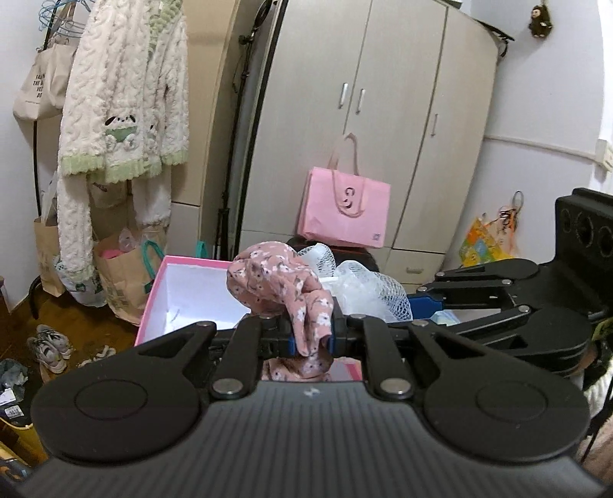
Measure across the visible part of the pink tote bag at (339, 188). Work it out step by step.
True size ~ 32.1 cm
Opposite edges: (306, 184), (390, 195)
Size in the image = sqrt((390 - 306)**2 + (195 - 184)**2) = 85 px
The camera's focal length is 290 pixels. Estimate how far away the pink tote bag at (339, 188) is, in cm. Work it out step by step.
Depth = focal length * true size / size in the image = 290 * 32.1 / 85 = 109.5 cm
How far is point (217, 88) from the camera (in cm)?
96.5
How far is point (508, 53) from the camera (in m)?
0.917
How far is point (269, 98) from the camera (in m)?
0.927
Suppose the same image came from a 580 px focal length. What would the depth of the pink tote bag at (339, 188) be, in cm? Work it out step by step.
Depth = focal length * true size / size in the image = 580 * 32.1 / 85 = 219.0 cm
